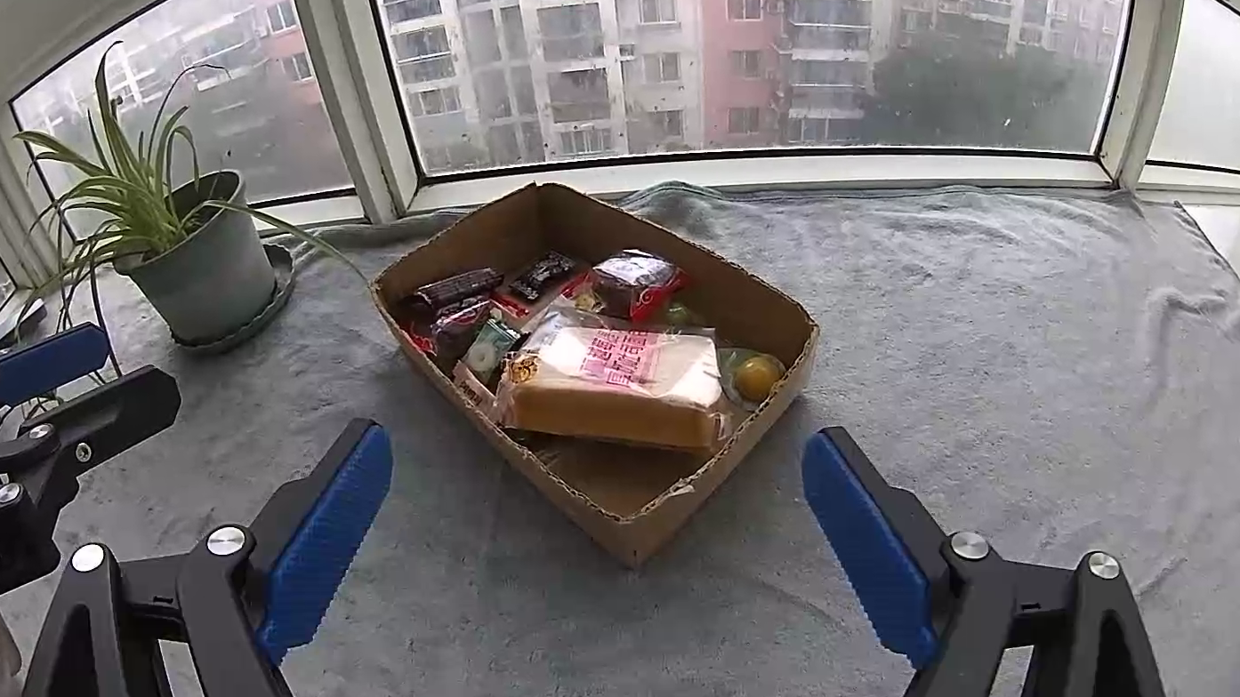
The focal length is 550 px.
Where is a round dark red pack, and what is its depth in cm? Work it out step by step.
Pixel: (635, 277)
Edge pixels: (592, 274), (671, 298)
Size in the image = √((671 − 592)² + (298 − 274)²) = 83 px
Actual size ≈ 5.7 cm
Depth = focal length × actual size ÷ size in the image = 550 × 5.7 ÷ 83 = 37.8 cm
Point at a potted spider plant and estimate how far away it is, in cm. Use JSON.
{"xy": [199, 268], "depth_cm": 37.0}
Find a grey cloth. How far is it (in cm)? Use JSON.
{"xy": [1035, 357], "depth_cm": 31.0}
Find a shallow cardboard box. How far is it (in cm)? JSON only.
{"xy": [662, 517], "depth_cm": 23.2}
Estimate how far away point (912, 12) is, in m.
0.412
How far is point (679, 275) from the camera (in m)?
0.362
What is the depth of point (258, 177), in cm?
55.0
